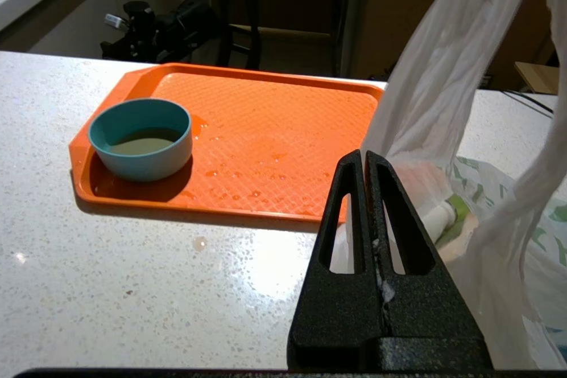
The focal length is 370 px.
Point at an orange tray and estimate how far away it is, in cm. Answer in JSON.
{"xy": [278, 123], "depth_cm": 55.2}
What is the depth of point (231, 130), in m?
0.527
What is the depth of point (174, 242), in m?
0.391
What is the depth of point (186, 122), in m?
0.464
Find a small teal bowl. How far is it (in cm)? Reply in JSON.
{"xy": [149, 118], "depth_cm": 48.3}
